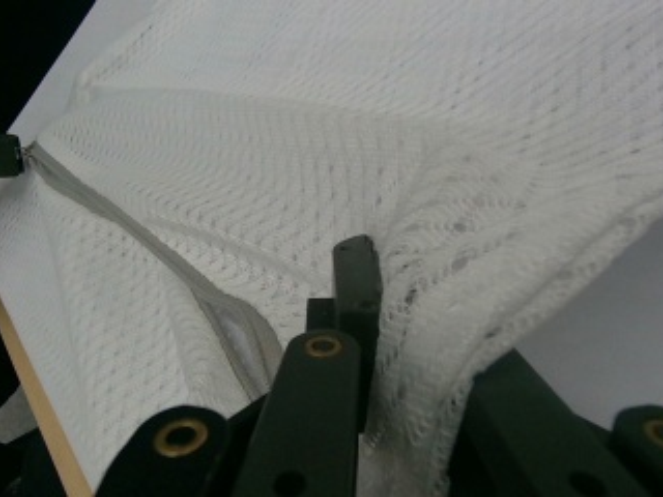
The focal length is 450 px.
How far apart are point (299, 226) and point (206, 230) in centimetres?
4.7

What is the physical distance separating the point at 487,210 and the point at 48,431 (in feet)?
0.745

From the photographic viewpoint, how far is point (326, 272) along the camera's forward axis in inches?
6.41

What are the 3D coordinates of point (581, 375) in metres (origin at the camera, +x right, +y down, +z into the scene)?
(0.064, 0.033, 0.114)

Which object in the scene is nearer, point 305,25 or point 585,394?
point 585,394

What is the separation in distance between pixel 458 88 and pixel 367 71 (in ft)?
0.151

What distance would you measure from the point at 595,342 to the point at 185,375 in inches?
5.60

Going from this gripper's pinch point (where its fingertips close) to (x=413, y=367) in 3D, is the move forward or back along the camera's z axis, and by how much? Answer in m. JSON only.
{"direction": "back", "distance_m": 0.033}

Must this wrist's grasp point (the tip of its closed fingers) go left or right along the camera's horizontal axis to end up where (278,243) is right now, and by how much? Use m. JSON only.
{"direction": "left", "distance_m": 0.030}

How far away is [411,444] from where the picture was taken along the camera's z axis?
3.01 inches

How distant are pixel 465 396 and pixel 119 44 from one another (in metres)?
0.367

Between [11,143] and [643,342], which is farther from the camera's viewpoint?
[11,143]

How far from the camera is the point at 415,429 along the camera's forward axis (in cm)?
7.6

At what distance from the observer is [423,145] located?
16.6 cm

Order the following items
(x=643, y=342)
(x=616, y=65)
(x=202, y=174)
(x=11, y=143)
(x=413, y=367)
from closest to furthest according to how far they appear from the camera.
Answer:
(x=413, y=367), (x=643, y=342), (x=616, y=65), (x=202, y=174), (x=11, y=143)

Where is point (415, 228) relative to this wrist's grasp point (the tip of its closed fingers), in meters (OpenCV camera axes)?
(0.014, -0.012, 0.017)

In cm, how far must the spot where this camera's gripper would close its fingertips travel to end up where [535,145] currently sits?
7.2

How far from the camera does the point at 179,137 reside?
24.2cm

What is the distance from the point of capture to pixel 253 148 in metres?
0.209

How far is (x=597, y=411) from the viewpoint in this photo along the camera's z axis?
11.0 cm

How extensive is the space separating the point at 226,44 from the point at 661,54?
0.727 ft

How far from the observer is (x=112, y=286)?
0.222 meters

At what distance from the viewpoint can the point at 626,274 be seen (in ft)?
0.382

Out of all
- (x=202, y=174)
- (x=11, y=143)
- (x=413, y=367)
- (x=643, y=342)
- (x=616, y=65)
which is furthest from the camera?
(x=11, y=143)

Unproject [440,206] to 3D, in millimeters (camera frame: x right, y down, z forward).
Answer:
(32, -13, 133)

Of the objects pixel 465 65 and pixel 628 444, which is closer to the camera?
pixel 628 444

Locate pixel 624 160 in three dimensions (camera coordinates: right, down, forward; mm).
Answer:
(70, -21, 107)
